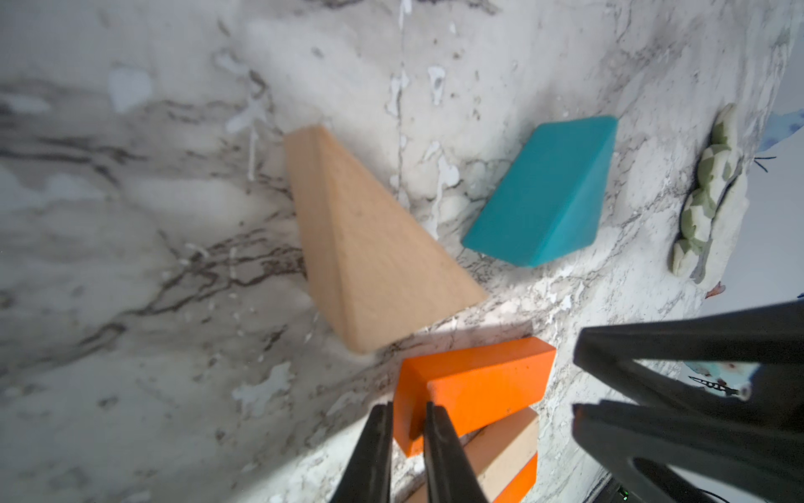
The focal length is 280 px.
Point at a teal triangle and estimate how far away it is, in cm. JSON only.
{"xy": [537, 221], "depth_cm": 9.0}
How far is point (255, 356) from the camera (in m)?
0.074
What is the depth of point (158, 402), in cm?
6.4
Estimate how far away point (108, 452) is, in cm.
6.1
